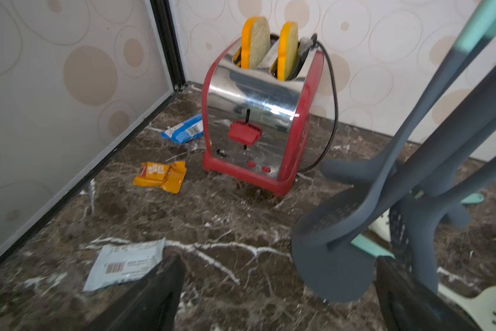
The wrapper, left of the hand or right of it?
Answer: left
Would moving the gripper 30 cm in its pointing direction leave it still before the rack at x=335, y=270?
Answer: no
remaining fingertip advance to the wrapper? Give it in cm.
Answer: 11.6 cm
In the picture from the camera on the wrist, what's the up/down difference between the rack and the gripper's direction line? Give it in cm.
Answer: down by 20.9 cm
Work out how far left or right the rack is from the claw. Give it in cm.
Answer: right by 8.9 cm
